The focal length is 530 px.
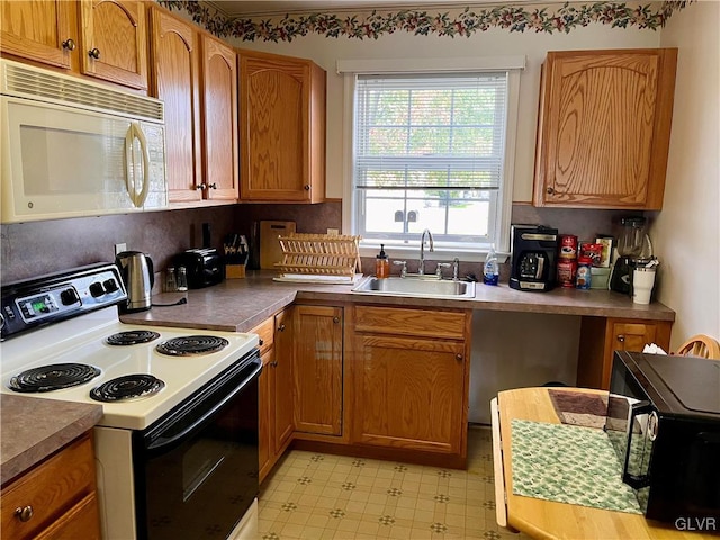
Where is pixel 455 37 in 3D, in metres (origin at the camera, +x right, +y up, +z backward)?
(0.54, 1.32, -3.02)

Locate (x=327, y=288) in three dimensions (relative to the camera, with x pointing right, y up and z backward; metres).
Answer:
(-0.17, -0.10, -2.80)

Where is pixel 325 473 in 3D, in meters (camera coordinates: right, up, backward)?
(-0.18, -1.05, -2.75)

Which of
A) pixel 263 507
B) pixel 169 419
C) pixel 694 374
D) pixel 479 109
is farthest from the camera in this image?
pixel 479 109

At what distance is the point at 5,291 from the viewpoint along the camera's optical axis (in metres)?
1.63

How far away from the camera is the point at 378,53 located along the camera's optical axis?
3.12 m

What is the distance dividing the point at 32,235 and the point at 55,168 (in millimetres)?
531

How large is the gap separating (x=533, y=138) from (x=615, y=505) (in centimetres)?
232

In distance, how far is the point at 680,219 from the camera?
2.48 m

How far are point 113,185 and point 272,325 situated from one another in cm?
103

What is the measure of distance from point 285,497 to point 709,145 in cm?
242

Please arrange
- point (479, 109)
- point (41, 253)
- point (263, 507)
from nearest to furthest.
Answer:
point (41, 253) < point (263, 507) < point (479, 109)

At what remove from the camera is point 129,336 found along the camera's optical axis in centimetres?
198

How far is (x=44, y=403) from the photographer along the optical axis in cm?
137

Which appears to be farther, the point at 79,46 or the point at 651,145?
the point at 651,145

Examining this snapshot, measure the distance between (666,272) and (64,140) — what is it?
8.50 ft

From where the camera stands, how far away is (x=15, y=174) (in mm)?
1351

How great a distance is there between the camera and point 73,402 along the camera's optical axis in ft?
4.50

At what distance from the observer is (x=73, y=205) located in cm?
155

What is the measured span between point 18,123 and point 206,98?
1.25 m

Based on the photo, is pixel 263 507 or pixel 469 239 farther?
pixel 469 239

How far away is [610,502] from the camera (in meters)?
1.10
